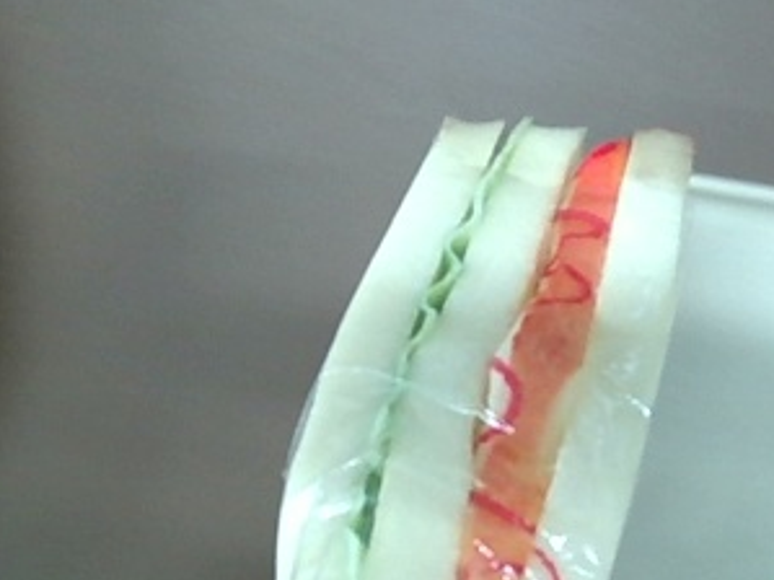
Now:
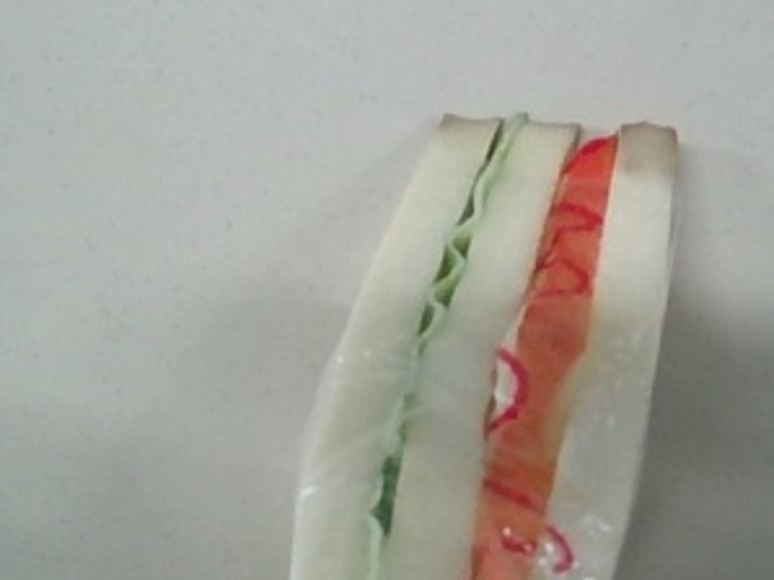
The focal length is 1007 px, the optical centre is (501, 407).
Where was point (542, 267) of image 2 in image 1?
moved
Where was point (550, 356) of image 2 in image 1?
moved
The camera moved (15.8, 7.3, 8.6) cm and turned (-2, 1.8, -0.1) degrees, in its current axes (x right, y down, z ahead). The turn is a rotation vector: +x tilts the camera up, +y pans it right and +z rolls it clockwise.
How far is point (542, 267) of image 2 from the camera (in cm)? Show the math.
Same point in image 1: it moved, so can't triangulate
Depth: about 15.4 cm
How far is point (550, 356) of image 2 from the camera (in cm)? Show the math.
Same point in image 1: it moved, so can't triangulate
Depth: about 14.0 cm
